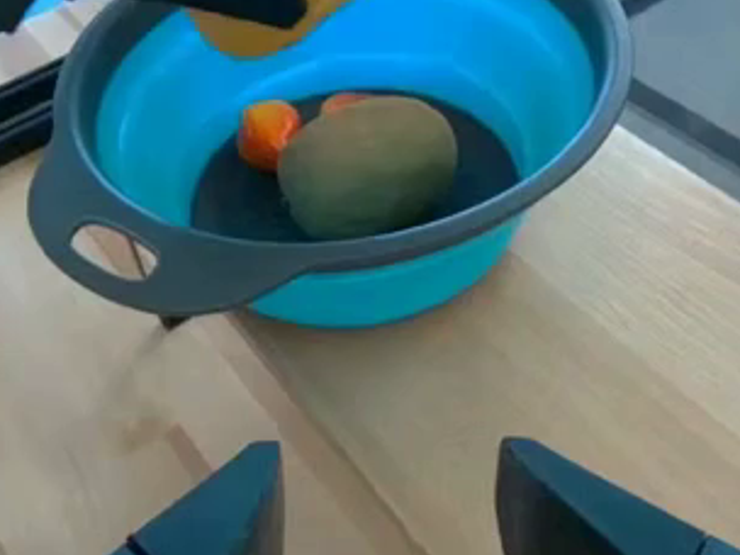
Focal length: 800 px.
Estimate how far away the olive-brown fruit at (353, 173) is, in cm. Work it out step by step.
Real size ≈ 6.5 cm
Edge pixels: (286, 196), (453, 140)
Apparent size = √((453 − 286)² + (196 − 140)²) = 176 px
Depth = focal length × real size ÷ apparent size = 800 × 6.5 ÷ 176 = 29.5 cm
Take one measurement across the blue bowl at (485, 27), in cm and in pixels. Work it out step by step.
Real size ≈ 19.7 cm
Edge pixels: (33, 220), (628, 62)
Apparent size = √((628 − 33)² + (220 − 62)²) = 616 px
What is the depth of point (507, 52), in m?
0.325
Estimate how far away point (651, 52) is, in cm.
201.0
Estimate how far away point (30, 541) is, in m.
0.433
